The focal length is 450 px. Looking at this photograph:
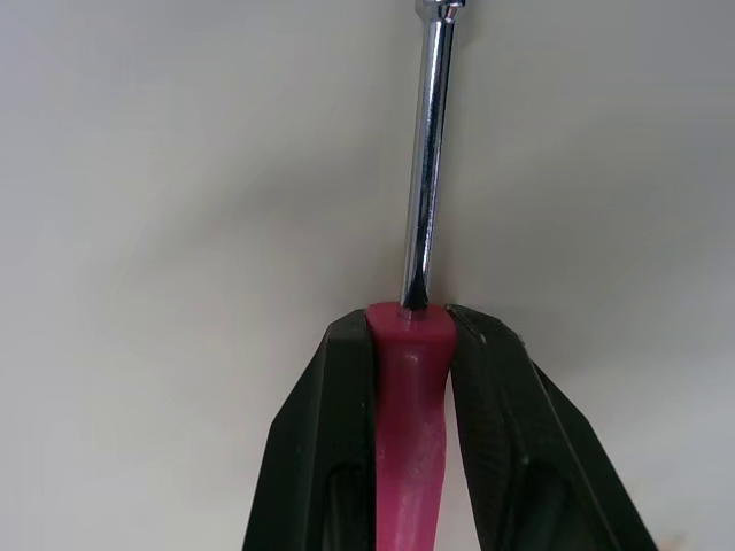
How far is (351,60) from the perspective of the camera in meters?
0.083

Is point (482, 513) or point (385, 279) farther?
point (385, 279)

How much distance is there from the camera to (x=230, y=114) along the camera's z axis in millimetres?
91

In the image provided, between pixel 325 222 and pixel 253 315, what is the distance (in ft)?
0.095

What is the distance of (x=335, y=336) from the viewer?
79 mm

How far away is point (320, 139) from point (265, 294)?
0.037 metres

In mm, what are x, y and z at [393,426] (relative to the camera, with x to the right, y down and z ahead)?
(5, 30, 90)

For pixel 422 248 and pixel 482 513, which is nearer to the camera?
pixel 482 513

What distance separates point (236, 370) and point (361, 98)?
0.228ft

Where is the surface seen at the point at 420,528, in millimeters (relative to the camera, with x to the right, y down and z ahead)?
(12, 58, 103)

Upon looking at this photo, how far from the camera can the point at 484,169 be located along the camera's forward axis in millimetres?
90

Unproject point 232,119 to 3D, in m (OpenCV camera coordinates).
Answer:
(-0.028, -0.032, 0.091)

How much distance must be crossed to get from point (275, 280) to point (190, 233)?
0.071 ft

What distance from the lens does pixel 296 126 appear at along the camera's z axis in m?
0.089

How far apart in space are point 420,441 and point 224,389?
5.2cm

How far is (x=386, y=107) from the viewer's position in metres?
0.084

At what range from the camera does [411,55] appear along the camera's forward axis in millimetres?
81

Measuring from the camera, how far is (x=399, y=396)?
87 mm

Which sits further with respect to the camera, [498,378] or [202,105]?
[202,105]

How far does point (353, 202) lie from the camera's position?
0.091 metres
